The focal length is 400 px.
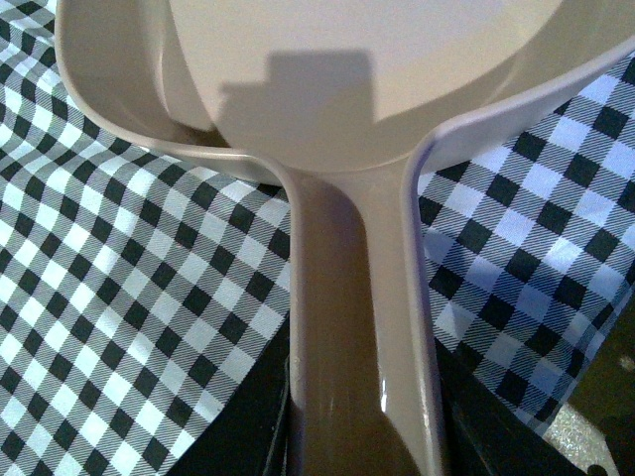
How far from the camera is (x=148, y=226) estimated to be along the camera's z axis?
17.9cm

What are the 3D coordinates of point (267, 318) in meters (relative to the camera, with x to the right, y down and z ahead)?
(-0.020, 0.030, 0.159)

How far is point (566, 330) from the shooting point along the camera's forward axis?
0.14m

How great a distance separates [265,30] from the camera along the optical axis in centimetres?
18.5

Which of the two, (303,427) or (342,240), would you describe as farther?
(342,240)

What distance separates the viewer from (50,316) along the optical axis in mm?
186

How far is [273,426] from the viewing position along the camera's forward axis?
67 mm

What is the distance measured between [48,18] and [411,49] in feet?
0.67

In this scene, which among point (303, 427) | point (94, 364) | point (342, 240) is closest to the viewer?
point (303, 427)

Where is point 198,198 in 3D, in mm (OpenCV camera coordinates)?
(-52, -20, 176)

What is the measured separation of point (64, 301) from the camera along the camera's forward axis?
0.18 m

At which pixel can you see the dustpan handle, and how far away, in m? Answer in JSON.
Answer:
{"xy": [357, 347], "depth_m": 0.089}

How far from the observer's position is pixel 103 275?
7.17 inches

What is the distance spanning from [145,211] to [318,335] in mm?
130

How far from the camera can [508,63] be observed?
15.4 cm

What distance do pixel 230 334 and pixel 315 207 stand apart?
0.09 m

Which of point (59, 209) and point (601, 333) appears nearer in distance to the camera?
point (601, 333)

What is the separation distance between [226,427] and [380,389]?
0.114 ft
